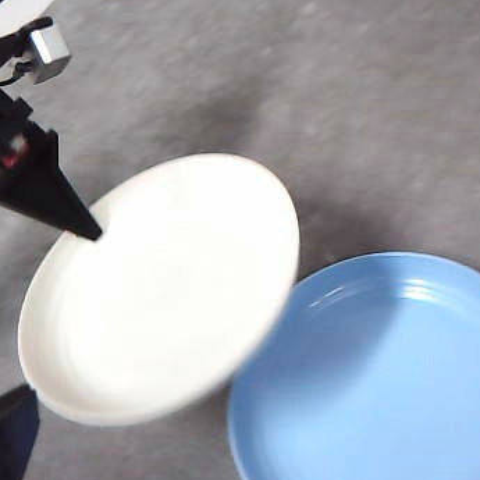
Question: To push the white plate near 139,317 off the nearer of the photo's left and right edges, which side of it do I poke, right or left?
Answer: right

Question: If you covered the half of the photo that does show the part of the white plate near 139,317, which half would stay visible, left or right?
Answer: right

